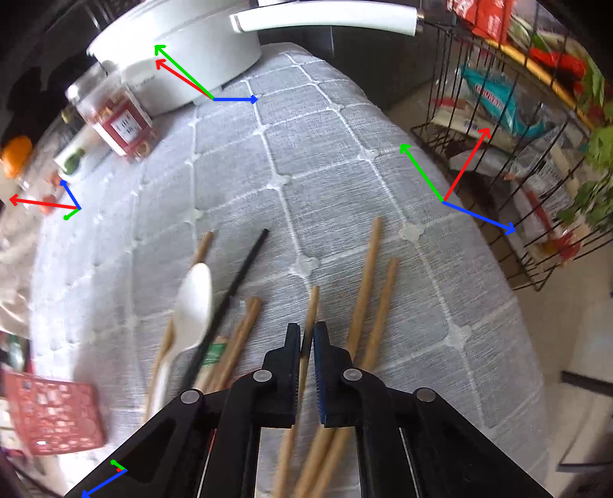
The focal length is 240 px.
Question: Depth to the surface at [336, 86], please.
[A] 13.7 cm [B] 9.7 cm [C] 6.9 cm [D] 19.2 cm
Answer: D

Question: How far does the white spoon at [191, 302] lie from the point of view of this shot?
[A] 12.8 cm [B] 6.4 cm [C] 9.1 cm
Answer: A

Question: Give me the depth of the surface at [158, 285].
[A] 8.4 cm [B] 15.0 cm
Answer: B

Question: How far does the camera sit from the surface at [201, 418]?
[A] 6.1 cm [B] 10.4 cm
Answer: A

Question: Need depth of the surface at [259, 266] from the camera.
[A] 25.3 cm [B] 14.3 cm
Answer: B

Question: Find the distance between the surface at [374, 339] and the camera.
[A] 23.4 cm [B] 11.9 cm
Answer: B

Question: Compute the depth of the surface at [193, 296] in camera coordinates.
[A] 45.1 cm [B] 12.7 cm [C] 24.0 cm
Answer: B

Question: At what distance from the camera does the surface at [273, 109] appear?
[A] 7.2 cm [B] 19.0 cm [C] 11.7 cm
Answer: B

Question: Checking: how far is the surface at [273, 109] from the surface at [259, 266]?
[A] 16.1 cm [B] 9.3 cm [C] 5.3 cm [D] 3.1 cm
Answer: A

